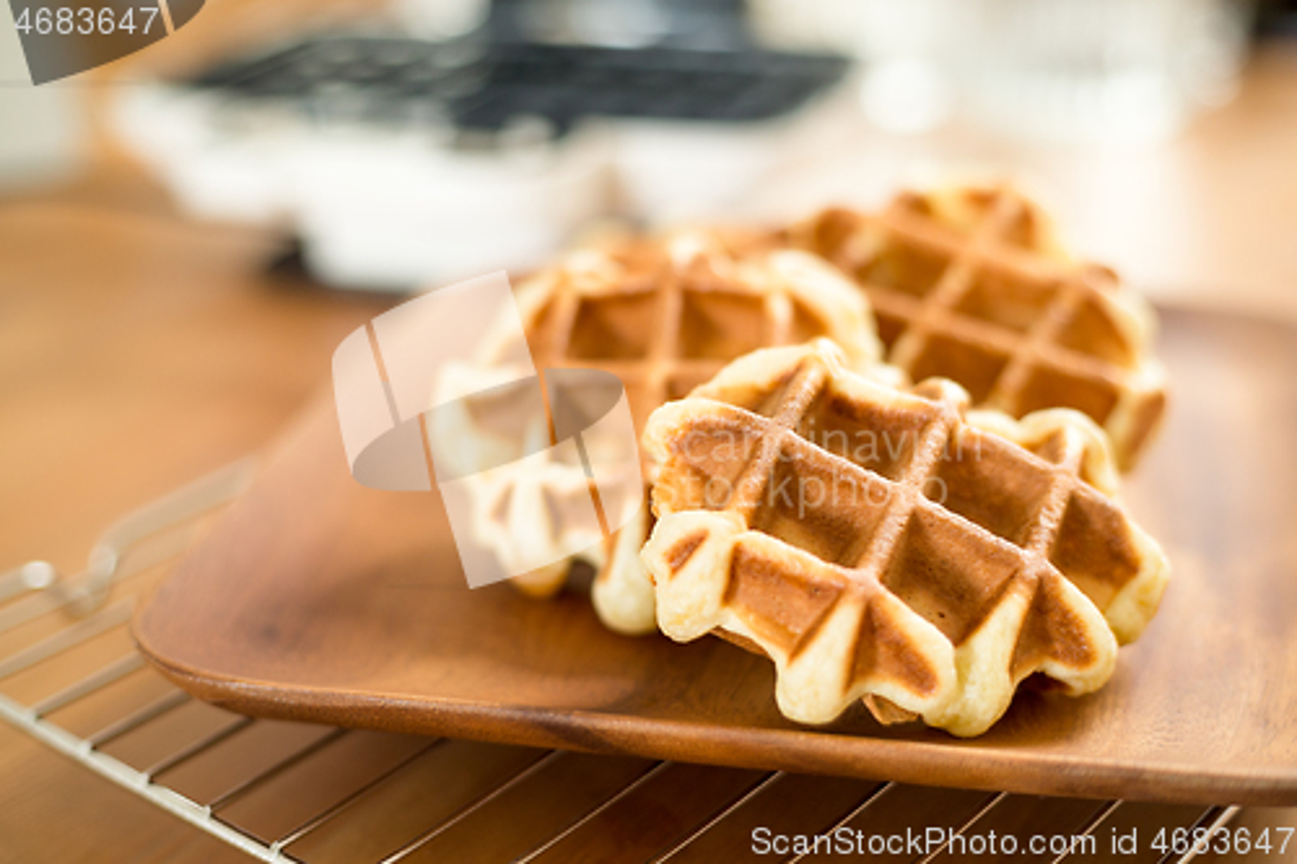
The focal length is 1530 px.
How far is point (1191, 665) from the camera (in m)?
0.310
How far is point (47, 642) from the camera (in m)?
0.365
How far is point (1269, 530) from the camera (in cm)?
36.1
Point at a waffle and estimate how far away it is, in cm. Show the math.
Location: (893, 543)
Edge pixels: (660, 481), (1153, 605)
Size in pixels = √((1153 − 660)² + (605 − 481)²) = 508 px
Real size ≈ 10.0 cm
Distance = focal length × real size ÷ size in pixels = 1530 × 10.0 ÷ 508 = 30.1 cm
